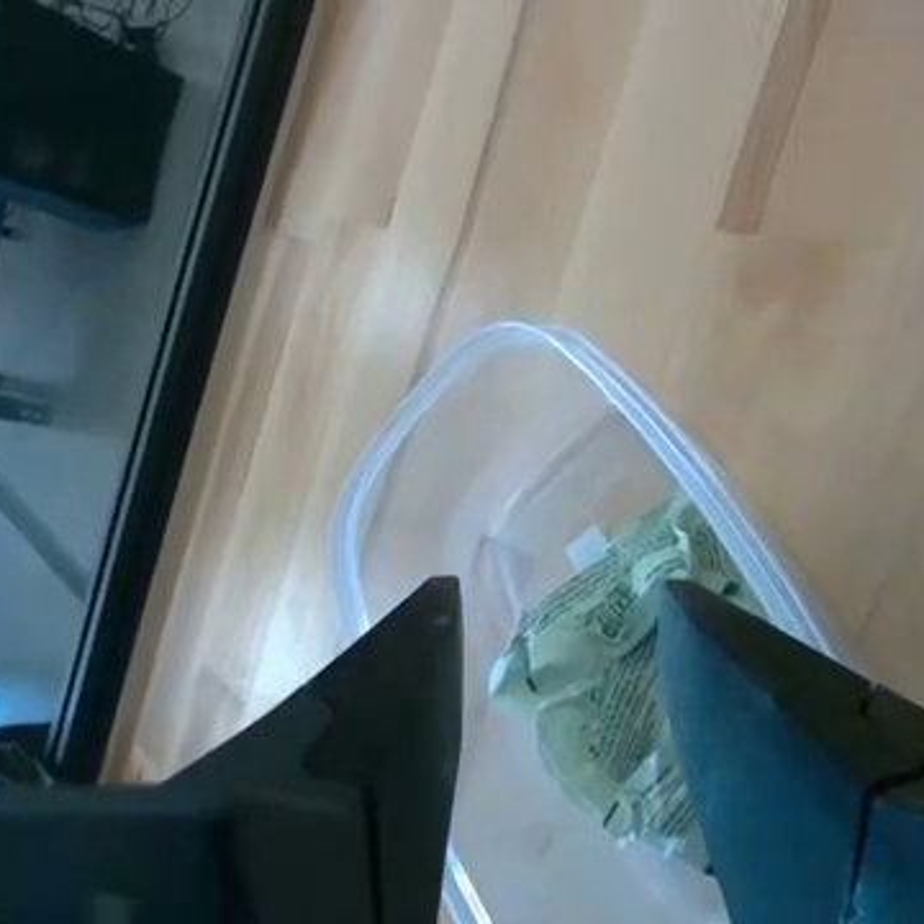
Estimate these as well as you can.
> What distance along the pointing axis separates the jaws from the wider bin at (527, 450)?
Around 128 millimeters
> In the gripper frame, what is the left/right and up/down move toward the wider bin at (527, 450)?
1 millimeter to the right, 20 millimeters down
